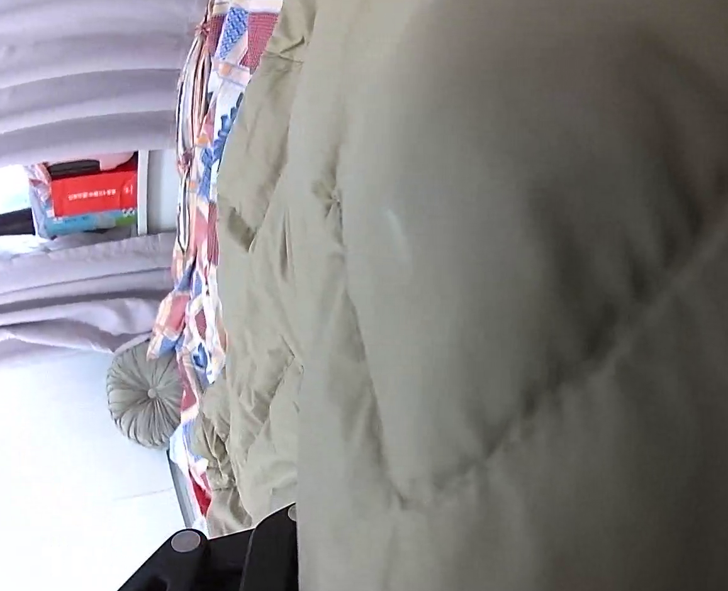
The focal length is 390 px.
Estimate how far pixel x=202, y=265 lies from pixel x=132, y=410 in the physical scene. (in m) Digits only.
0.68

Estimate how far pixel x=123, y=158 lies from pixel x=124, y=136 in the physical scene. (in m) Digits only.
0.32

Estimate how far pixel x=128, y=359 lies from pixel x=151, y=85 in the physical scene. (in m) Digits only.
0.84

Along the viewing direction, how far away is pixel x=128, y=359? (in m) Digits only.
1.11

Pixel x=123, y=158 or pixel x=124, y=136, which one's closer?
pixel x=124, y=136

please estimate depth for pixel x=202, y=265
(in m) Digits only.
0.74

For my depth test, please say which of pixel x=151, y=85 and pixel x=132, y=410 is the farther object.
pixel x=132, y=410

